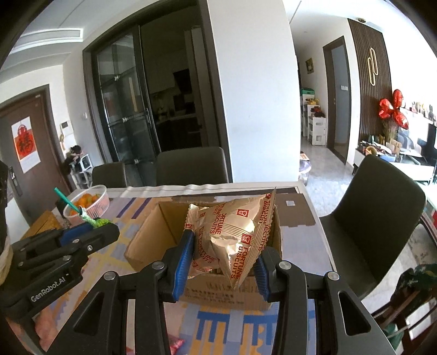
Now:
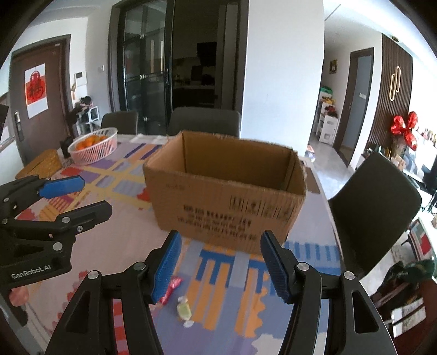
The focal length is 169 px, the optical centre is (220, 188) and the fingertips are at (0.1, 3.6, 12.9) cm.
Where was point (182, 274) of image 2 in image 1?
[183, 335]
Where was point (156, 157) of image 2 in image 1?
[137, 238]
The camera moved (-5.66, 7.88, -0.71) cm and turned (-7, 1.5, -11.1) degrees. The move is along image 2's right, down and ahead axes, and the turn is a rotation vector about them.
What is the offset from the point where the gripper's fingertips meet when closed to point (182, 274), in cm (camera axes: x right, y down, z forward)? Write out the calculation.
Same point in image 1: (183, 335)
Lens distortion: too large to triangulate
Depth by eye ≈ 24.8 cm
Right of the camera ≈ -6.4 cm
Down from the camera ≈ 14.3 cm
Offset = (right, down, depth) − fingertips = (-6.4, 14.3, 24.8) − (0.1, 3.6, 12.9) = (-6.5, 10.7, 11.9) cm
Is that point where the fingertips would close? no
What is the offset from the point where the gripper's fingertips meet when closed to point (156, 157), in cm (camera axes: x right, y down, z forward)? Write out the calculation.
Same point in image 1: (137, 238)
Lens distortion: too large to triangulate
Depth by eye ≈ 25.9 cm
Right of the camera ≈ -10.6 cm
Down from the camera ≈ -5.0 cm
Offset = (right, down, depth) − fingertips = (-10.6, -5.0, 25.9) − (0.1, 3.6, 12.9) = (-10.7, -8.6, 13.0) cm
Is that point where the fingertips would close? no
